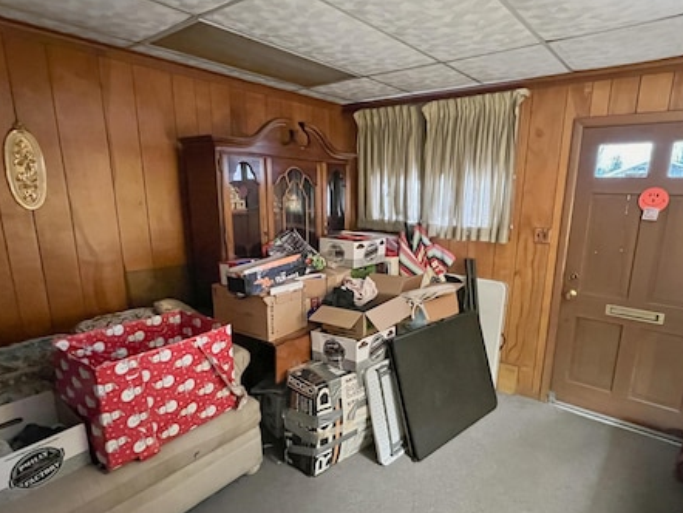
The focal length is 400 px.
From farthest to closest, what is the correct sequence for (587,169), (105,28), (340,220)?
(340,220) > (587,169) > (105,28)

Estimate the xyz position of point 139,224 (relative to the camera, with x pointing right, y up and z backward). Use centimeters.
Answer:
(-114, 17, -247)

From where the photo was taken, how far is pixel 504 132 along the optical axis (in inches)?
104

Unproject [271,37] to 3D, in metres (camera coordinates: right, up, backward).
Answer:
(-0.32, 1.05, -2.06)

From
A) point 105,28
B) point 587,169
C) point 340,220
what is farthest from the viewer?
point 340,220

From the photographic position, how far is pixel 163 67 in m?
2.47

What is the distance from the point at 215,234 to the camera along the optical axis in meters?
2.46

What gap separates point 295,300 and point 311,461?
88cm

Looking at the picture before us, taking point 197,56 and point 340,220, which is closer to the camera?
point 197,56

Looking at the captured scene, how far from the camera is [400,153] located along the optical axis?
3.20m

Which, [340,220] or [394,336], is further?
[340,220]

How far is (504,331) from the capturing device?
9.44 ft

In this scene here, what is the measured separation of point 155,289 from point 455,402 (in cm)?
201

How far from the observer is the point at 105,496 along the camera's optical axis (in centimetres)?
159

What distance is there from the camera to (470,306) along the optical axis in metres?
2.93

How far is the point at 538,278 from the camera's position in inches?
105

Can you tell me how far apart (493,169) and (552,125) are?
0.44 metres

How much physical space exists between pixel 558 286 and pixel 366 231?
1.59 metres

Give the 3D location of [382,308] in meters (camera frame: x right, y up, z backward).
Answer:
(0.25, -0.31, -2.31)

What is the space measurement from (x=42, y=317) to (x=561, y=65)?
3088mm

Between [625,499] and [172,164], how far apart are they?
10.2ft

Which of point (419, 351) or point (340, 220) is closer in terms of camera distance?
point (419, 351)

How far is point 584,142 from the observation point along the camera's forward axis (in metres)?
2.41
